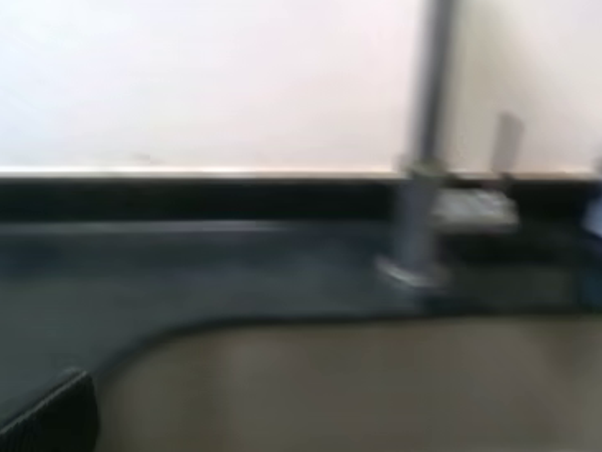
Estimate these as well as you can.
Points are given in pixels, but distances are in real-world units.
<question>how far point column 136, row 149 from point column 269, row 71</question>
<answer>13.8 cm</answer>
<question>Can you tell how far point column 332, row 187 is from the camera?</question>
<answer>49.0 cm</answer>
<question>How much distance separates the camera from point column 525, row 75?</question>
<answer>50.3 cm</answer>
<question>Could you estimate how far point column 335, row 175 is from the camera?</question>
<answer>50.1 cm</answer>
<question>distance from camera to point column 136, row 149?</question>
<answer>50.0 cm</answer>
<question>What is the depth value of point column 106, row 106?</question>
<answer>48.2 cm</answer>
